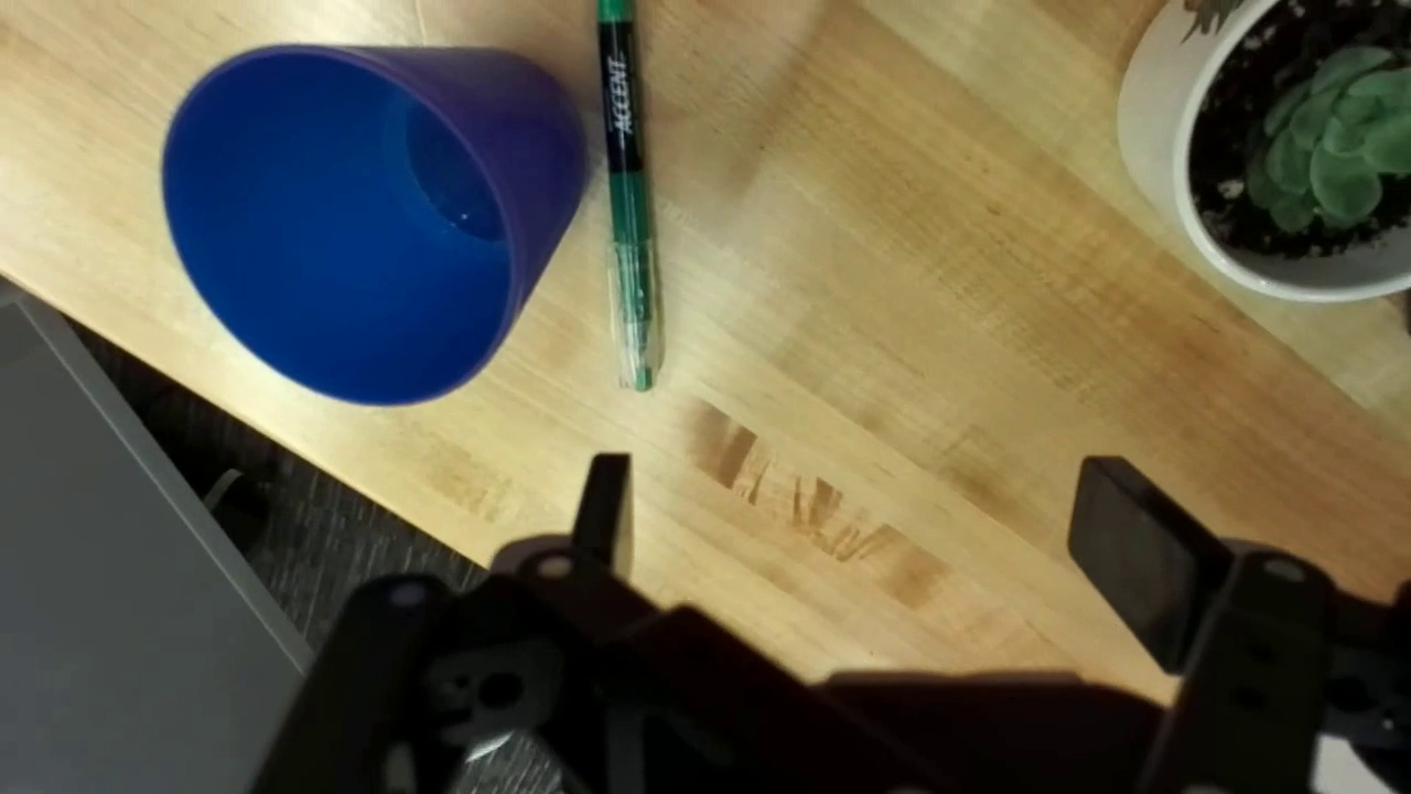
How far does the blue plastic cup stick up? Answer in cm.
Roughly 9.4 centimetres

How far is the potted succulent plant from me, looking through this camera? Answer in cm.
Roughly 18.4 centimetres

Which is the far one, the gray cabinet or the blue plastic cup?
The gray cabinet

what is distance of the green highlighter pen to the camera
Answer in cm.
Roughly 26.2 centimetres

